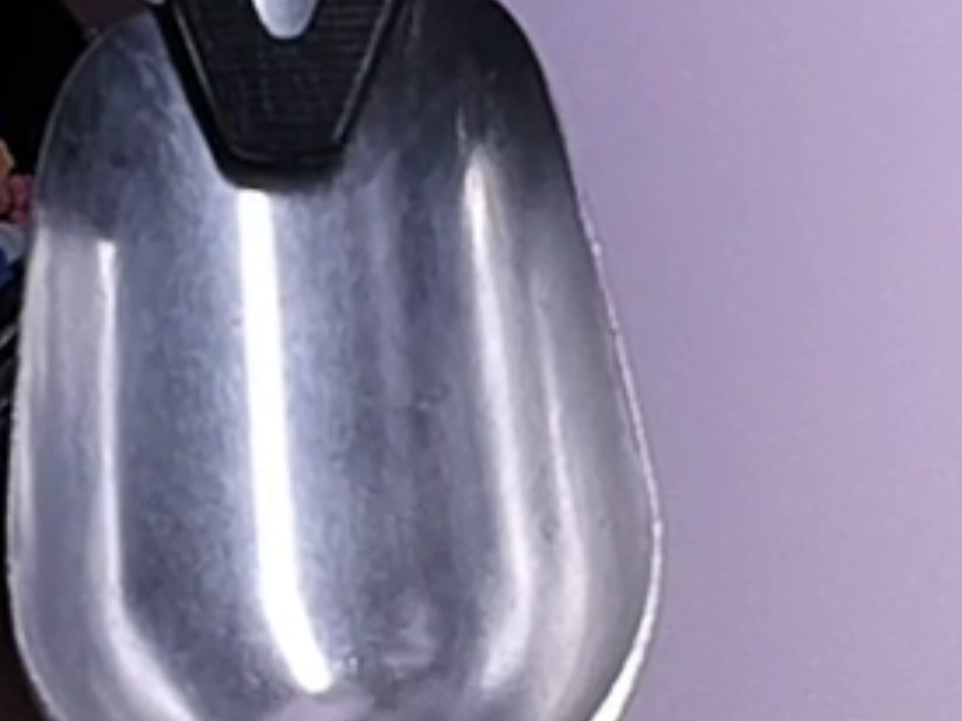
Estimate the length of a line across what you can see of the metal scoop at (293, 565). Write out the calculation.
Actual size ≈ 6.3 cm
Opposite edges: (12, 601), (654, 519)
Size in pixels = √((654 - 12)² + (601 - 519)²) = 647 px
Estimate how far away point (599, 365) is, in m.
0.122
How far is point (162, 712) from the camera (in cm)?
11.1
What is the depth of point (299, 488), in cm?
13.1
